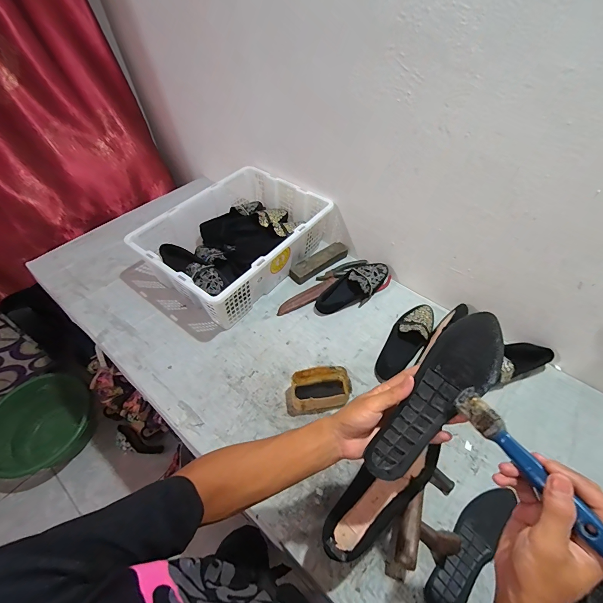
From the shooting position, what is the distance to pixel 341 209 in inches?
37.14

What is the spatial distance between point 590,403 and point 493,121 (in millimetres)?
658

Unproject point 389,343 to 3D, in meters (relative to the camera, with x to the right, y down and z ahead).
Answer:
(0.224, 0.107, 0.804)

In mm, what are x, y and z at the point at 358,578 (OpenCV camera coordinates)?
(95, 463, 531)

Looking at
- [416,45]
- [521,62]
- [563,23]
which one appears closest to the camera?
[563,23]

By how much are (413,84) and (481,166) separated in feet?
0.670

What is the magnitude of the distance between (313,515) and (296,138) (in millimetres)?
1695

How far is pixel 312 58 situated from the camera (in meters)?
1.487

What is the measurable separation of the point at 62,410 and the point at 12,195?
0.986 m

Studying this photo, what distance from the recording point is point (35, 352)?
53.20 inches

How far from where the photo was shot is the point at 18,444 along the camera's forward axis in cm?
140.9

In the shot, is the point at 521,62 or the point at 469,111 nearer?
the point at 521,62

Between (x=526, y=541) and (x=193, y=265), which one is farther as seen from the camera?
(x=193, y=265)

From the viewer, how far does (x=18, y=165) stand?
40.32 inches

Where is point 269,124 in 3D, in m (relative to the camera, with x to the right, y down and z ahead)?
(-0.165, -0.904, 1.615)

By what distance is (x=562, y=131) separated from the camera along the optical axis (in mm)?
515

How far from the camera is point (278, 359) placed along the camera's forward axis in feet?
2.593

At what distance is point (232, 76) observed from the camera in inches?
56.34

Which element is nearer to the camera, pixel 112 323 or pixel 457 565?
pixel 457 565

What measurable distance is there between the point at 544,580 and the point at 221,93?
177.5 cm

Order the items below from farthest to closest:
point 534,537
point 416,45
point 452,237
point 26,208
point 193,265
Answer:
1. point 26,208
2. point 193,265
3. point 452,237
4. point 416,45
5. point 534,537

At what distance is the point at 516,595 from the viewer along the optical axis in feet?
0.870

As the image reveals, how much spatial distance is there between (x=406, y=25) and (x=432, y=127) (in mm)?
176
